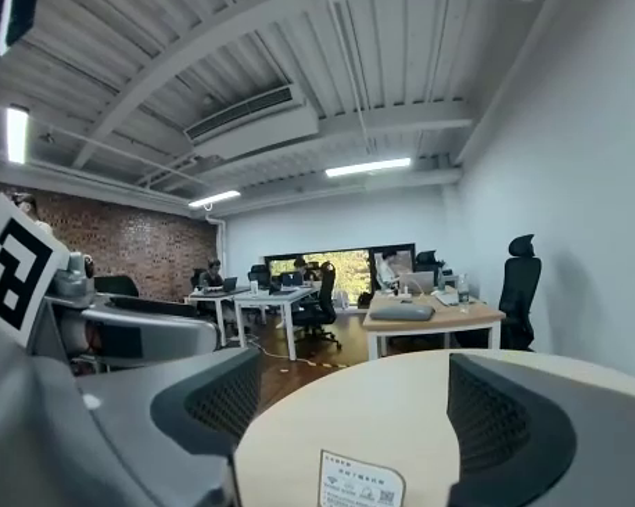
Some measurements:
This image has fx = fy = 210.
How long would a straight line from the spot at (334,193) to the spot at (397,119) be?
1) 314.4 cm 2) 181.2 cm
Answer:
2
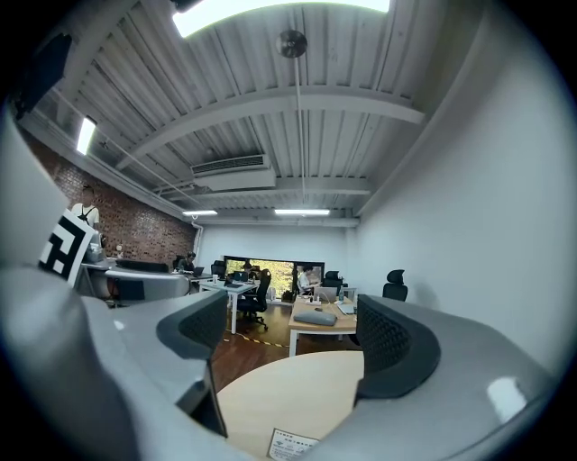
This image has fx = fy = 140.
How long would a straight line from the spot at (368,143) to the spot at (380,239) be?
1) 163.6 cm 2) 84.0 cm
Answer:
1
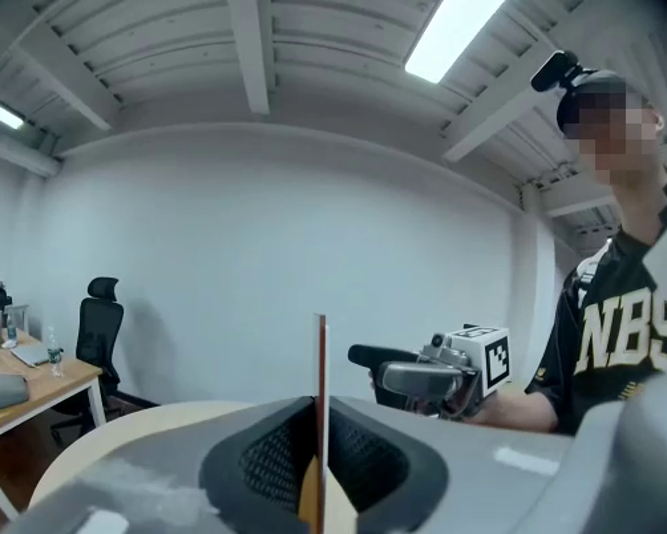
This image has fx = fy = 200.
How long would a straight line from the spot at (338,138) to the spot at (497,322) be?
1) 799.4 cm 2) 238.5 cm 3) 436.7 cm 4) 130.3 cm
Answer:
2
